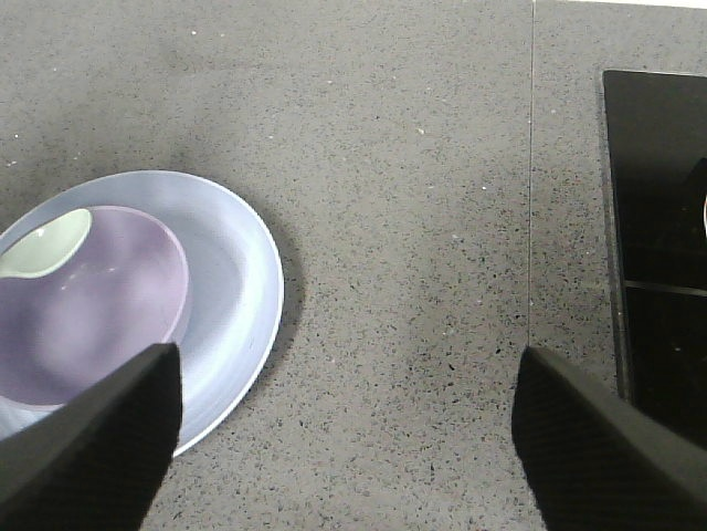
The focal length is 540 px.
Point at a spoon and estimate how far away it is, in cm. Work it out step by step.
Position in the image: (48, 248)
Endpoints: (36, 229), (57, 268)
Span in pixels = √((57 − 36)² + (268 − 229)²) = 44 px
Actual span ≈ 3.1 cm
Distance from the camera = focal length × actual span ÷ span in pixels = 540 × 3.1 ÷ 44 = 38.0 cm
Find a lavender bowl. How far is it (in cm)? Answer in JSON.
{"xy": [74, 321], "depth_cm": 38.1}
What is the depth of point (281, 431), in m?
0.343
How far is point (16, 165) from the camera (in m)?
0.481
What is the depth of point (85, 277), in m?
0.399
